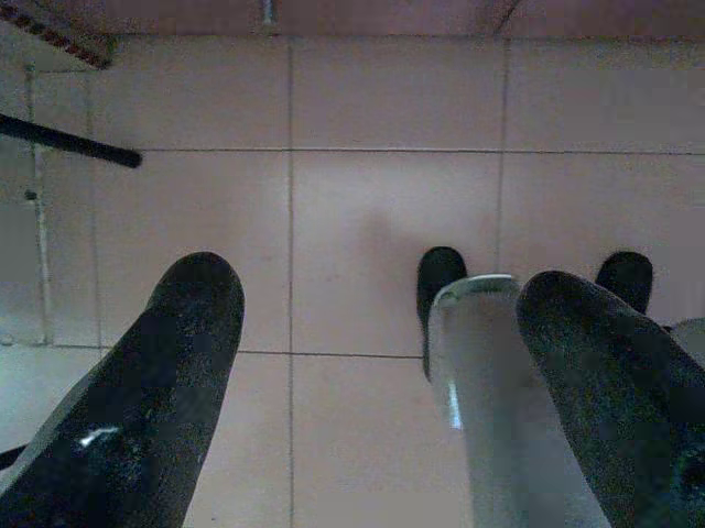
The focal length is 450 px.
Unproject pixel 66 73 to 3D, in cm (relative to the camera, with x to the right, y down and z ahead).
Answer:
(-40.4, -26.5, 60.5)

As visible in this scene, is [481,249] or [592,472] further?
[481,249]

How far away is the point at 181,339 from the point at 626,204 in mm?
657

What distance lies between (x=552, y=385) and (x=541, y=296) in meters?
0.019

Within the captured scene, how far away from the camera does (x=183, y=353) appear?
0.221 ft

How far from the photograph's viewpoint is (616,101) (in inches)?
22.73

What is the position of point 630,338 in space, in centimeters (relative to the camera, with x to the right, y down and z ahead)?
(4.4, 1.2, 7.1)

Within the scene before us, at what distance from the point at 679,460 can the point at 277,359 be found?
62.4cm

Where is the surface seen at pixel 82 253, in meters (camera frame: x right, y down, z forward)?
(-0.403, -0.016, 0.639)

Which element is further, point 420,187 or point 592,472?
point 420,187

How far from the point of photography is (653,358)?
0.217ft

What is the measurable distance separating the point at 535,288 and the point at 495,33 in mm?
570

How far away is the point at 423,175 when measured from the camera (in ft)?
1.982

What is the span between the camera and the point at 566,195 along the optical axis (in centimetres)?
59.6

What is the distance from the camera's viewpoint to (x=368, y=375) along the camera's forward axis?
0.644m

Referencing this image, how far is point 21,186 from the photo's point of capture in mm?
631

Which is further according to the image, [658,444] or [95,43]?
[95,43]

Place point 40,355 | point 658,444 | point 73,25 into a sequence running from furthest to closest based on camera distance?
point 40,355, point 73,25, point 658,444

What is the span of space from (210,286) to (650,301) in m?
0.675

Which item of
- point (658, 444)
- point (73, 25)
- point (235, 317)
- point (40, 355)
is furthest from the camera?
point (40, 355)

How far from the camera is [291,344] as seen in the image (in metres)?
0.646

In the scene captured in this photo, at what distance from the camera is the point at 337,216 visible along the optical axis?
0.619 metres

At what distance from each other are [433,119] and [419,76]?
0.059 m
